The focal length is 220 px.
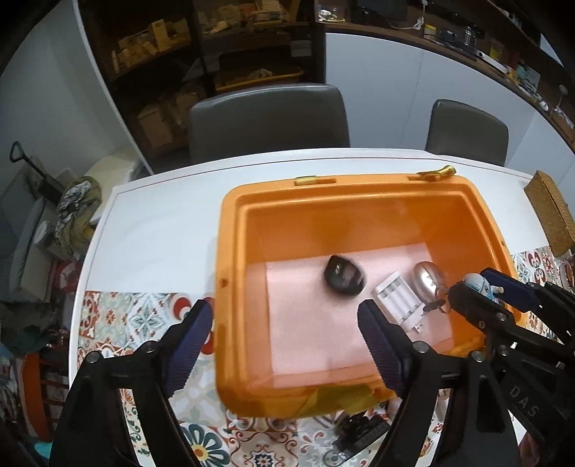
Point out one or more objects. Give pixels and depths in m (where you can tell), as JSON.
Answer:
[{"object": "wicker box", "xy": [549, 212]}, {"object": "white table", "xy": [162, 216], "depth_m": 0.391}, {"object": "white-and-blue goggled figurine", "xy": [483, 287]}, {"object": "blurred black mouse", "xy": [344, 276], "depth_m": 0.263}, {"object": "white battery charger", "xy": [396, 300], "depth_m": 0.258}, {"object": "open orange box", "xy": [230, 237], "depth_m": 0.178}]

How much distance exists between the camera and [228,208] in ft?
0.634

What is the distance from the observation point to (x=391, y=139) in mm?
843

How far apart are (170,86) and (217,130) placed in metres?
0.752

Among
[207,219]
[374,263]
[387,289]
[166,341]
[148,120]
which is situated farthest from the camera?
[148,120]

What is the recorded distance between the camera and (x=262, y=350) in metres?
0.206

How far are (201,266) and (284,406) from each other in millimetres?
263

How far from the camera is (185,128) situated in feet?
2.905

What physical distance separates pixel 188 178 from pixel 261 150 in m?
0.182

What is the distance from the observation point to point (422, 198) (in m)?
0.208

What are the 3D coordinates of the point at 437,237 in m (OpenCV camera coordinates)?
(0.224, -0.011, 0.270)

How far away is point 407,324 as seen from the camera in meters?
0.238

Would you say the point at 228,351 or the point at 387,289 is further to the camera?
the point at 387,289

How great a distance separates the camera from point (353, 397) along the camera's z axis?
4.05 inches

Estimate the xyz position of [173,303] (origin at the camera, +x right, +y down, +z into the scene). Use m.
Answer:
(-0.173, 0.090, 0.302)

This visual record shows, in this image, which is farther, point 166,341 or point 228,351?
point 228,351

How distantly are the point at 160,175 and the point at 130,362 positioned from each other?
0.508m

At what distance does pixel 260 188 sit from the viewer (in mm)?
203
